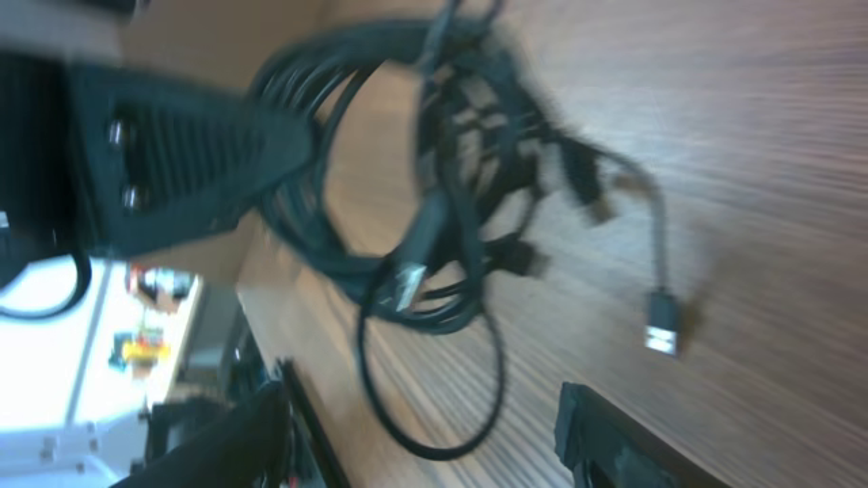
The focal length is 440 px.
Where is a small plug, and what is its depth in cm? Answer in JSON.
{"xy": [665, 316], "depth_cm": 21.6}
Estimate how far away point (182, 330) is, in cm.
193.2
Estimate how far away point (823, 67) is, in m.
0.189
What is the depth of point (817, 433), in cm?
16.7
